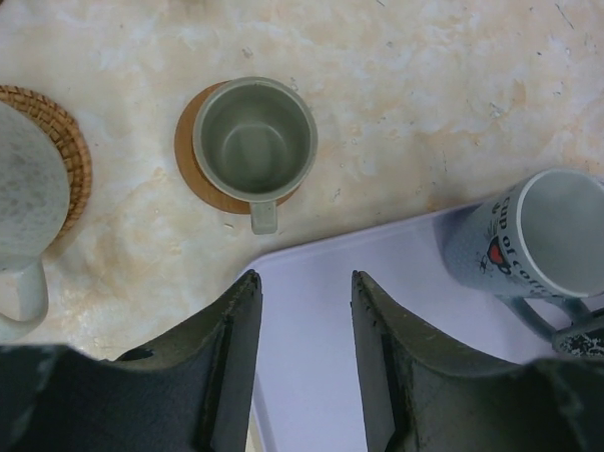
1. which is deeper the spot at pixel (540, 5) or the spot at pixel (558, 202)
The spot at pixel (540, 5).
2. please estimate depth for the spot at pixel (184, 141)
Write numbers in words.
Two hundred fifty-four millimetres.
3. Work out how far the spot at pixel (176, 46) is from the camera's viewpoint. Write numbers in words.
Two hundred sixty-two millimetres.
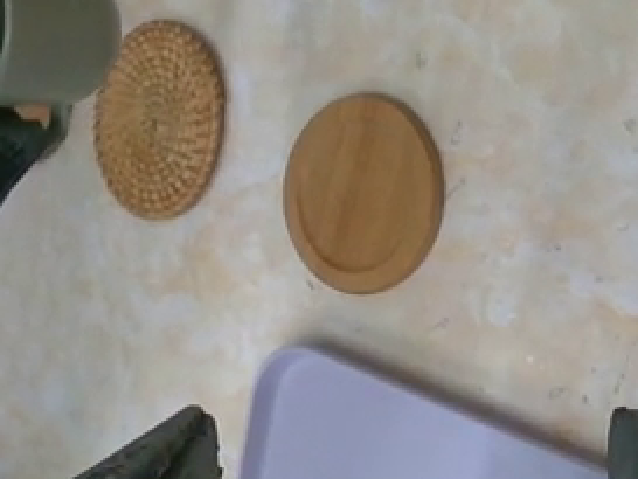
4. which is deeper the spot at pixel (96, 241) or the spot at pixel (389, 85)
The spot at pixel (96, 241).
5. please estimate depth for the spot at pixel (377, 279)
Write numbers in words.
Four hundred nine millimetres.
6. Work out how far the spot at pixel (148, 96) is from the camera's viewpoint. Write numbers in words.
Five hundred nineteen millimetres.
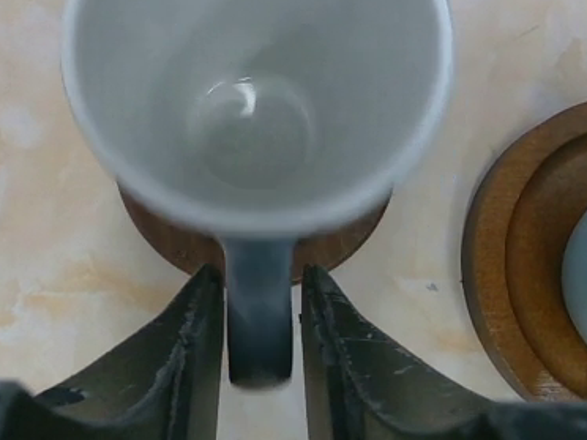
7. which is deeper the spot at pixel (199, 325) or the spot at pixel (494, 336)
The spot at pixel (494, 336).
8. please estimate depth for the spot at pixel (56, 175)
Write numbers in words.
One hundred ninety-three millimetres.
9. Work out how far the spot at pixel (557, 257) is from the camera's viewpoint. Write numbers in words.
One hundred ninety-one millimetres.
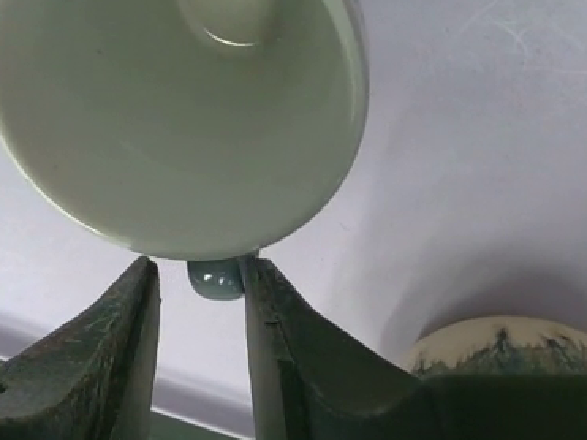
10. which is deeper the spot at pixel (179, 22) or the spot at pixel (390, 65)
The spot at pixel (390, 65).
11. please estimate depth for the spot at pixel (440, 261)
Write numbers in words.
Two hundred twenty millimetres.
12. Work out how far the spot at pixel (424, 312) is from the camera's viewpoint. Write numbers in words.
Two hundred thirty-two millimetres.
